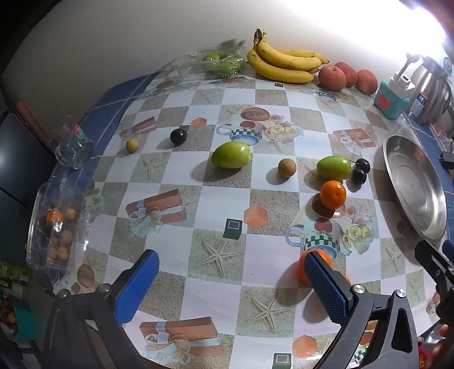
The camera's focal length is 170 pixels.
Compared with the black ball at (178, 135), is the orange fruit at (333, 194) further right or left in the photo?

right

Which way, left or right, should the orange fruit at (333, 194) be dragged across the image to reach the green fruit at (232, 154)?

left

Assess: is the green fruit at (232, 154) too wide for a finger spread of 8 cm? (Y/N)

N

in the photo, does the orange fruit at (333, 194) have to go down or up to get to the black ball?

up

